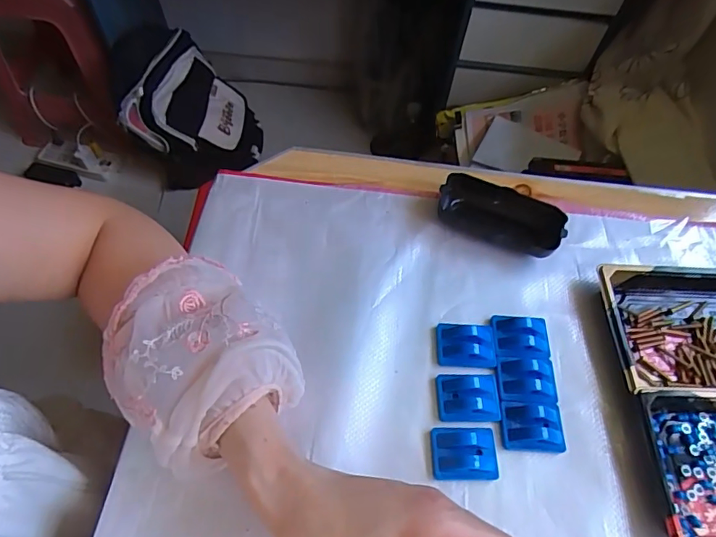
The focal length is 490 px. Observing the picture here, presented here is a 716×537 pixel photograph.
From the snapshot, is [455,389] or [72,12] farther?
[72,12]

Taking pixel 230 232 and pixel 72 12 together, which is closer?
pixel 230 232

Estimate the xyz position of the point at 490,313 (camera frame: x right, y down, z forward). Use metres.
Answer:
(0.110, 0.037, 0.400)

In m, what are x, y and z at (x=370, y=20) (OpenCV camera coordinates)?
(0.036, -0.703, 1.372)

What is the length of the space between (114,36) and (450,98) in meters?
0.851

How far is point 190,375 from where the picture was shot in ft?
0.912

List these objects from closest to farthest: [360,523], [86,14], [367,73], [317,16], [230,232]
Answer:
[360,523] → [230,232] → [86,14] → [317,16] → [367,73]

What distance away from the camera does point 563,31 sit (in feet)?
3.588

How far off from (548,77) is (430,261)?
3.123 ft

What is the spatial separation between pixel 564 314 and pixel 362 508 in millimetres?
247

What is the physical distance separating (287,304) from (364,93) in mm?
1313

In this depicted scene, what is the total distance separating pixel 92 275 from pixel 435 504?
26.8 centimetres

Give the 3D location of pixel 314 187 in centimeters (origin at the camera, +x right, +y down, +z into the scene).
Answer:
(-4.1, -7.7, 46.0)

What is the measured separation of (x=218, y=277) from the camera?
34.4cm

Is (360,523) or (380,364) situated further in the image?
(380,364)

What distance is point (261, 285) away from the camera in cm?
39.4

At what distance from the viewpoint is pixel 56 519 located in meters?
0.338

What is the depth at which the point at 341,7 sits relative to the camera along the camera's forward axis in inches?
51.16

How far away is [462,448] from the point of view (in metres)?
0.332

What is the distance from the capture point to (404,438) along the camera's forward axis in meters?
0.347

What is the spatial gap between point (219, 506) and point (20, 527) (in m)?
0.122

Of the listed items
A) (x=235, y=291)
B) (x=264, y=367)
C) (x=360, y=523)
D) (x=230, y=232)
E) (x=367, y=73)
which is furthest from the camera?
(x=367, y=73)

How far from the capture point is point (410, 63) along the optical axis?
4.528 ft
